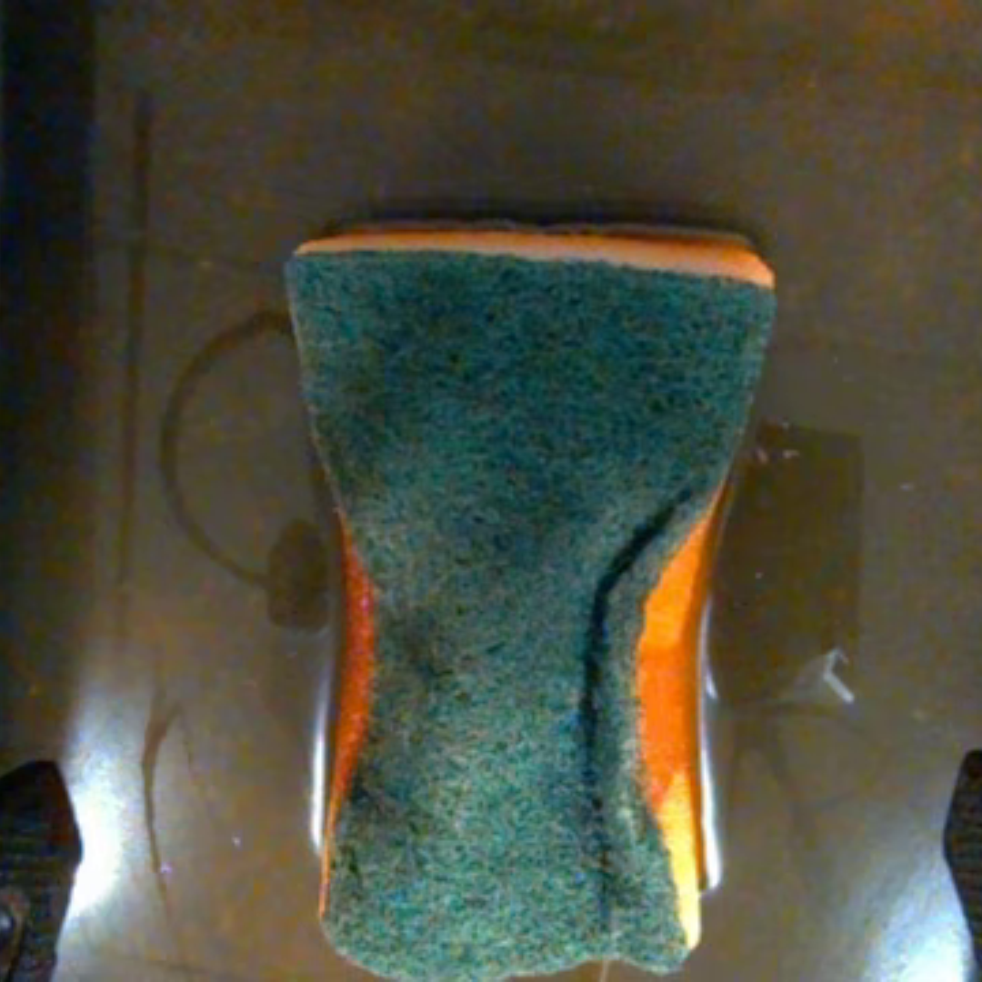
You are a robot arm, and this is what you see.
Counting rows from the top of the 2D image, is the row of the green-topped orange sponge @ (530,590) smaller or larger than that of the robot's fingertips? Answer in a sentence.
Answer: The row number is smaller for the green-topped orange sponge @ (530,590).
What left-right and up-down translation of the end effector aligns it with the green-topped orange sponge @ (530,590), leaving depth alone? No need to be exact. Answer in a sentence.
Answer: Correction is 2 mm to the right and 16 mm up.
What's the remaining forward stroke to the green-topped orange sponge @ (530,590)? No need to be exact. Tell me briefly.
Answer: About 18 mm.
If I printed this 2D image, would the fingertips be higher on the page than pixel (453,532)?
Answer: No.
